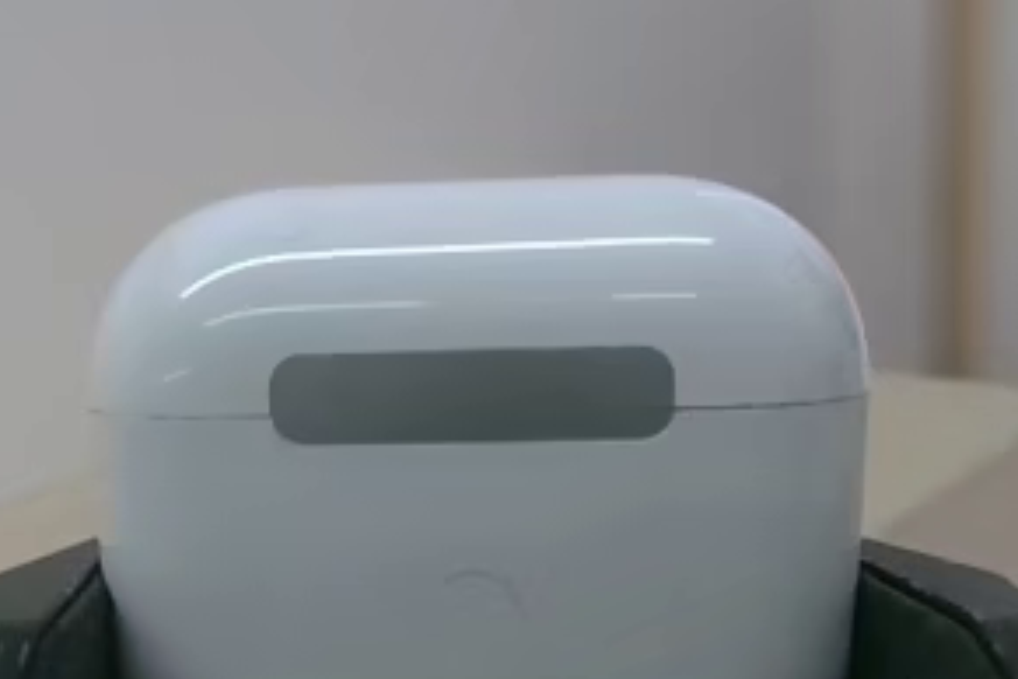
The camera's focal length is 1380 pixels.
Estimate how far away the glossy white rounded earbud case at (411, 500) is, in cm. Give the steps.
Physical size ≈ 4.7 cm
Opposite edges: (106, 500), (858, 500)
Size in the image = 858 - 106 = 752 px
Depth = focal length · physical size / size in the image = 1380 · 4.7 / 752 = 8.6 cm
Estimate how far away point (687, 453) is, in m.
0.083
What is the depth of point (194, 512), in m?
0.086
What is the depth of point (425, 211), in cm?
8.6
